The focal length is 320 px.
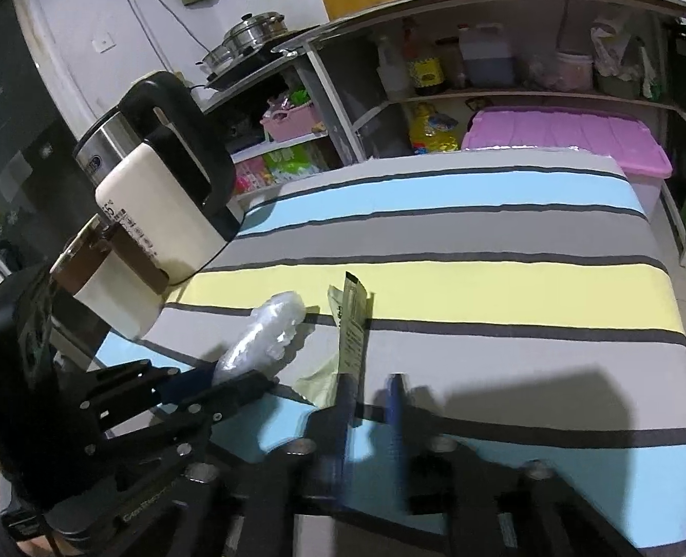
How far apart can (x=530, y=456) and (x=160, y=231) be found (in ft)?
1.204

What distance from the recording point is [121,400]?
138mm

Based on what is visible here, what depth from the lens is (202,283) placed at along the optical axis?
1.032 feet

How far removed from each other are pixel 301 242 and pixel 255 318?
11.2 cm

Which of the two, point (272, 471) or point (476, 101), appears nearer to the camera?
point (272, 471)

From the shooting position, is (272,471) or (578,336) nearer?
(272,471)

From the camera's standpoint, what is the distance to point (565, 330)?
12.5cm

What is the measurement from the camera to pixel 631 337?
0.337 ft

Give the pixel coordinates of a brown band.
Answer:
(83, 261)

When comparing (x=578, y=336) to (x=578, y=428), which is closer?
(x=578, y=428)

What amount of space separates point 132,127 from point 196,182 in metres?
0.105

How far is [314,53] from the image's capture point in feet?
2.302

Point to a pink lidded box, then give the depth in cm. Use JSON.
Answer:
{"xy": [564, 136], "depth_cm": 57.0}

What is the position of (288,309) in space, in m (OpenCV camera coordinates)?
(-0.031, 0.017, 0.180)

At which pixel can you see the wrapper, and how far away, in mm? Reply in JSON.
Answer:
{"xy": [350, 315], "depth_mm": 172}

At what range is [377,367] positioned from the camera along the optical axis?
15.9 centimetres

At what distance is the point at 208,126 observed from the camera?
25.7 centimetres

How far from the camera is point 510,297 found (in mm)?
152

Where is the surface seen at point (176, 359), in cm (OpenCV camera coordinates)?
(-14.7, 6.8, 24.3)

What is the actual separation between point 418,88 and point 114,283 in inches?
40.68
